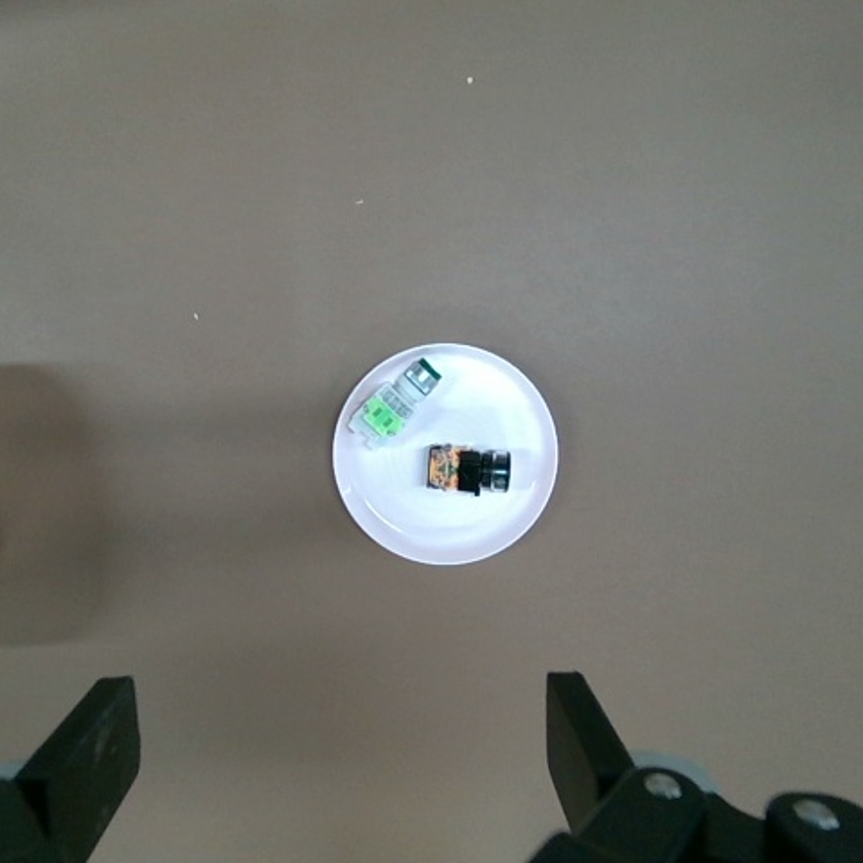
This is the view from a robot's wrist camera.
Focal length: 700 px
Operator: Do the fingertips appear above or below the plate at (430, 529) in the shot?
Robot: The fingertips appear below the plate at (430, 529) in the shot.
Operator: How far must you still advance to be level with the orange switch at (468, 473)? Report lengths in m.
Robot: The approach depth from the fingertips to the orange switch at (468, 473) is about 0.40 m.
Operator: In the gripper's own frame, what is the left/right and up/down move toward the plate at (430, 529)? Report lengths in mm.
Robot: In the gripper's own frame, pointing the fingers straight at the plate at (430, 529) calls for a shift of 52 mm right and 72 mm down.
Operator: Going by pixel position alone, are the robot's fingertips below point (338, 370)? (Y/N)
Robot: Y.
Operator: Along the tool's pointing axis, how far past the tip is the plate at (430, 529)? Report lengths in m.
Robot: Moving straight along its axis, the tool tip reaches the level of the plate at (430, 529) after 0.43 m.
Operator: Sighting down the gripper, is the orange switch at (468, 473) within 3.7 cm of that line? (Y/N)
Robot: N
